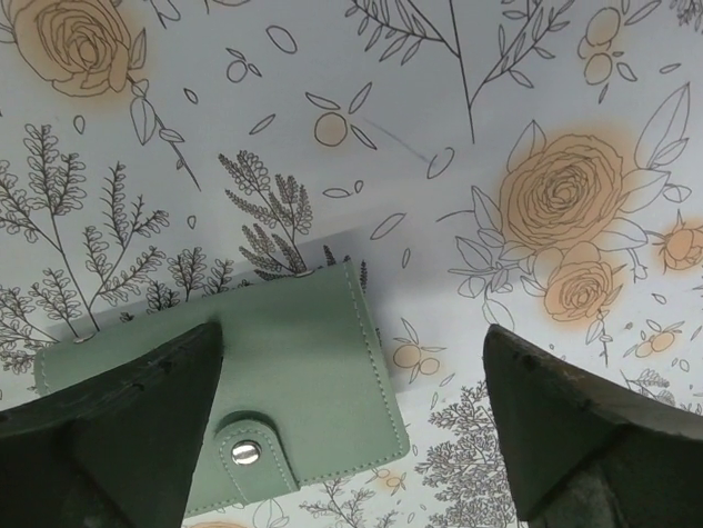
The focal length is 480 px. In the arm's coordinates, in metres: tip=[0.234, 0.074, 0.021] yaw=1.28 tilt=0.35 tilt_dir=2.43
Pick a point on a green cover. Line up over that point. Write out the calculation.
Green cover: at (305, 399)
Where the gripper would land: (348, 332)
Gap right in the picture ≈ -0.015 m
Gap up in the picture ≈ -0.023 m
Picture right, in the arm's axes = (cos(yaw), sin(yaw)) = (cos(1.28), sin(1.28)) = (0.287, 0.958)
Picture up, in the arm's axes = (-sin(yaw), cos(yaw)) = (-0.958, 0.287)
Move = gap right × picture right + gap up × picture up = -0.015 × (0.287, 0.958) + (-0.023) × (-0.958, 0.287) = (0.018, -0.021) m
Goal = tip + move = (0.234, 0.074) + (0.018, -0.021) = (0.252, 0.053) m
Length of the move = √(0.018² + (-0.021)²) = 0.028 m
Already lined up (within 0.02 m)? 0.028 ≥ 0.02, so no
